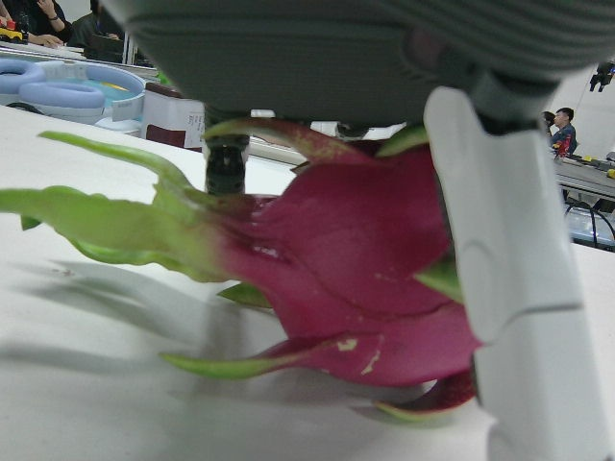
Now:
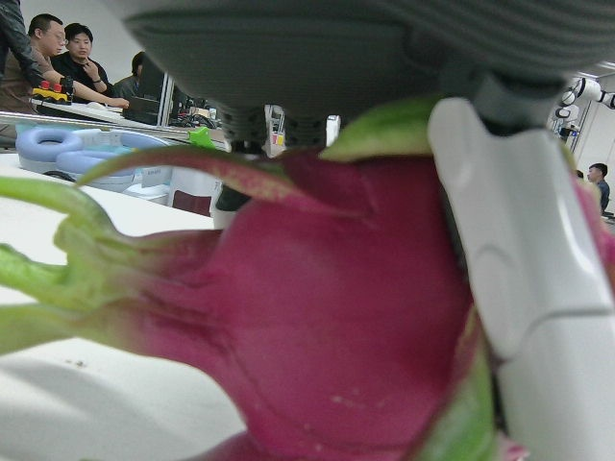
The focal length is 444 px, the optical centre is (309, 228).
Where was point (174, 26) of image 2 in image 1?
on the gripper
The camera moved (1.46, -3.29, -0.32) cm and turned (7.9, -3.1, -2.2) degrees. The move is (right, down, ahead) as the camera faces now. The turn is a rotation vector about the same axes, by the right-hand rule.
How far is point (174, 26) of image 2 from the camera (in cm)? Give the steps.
Same point in image 1: it moves with the camera, so can't triangulate
Estimated depth ≈ 8.2 cm
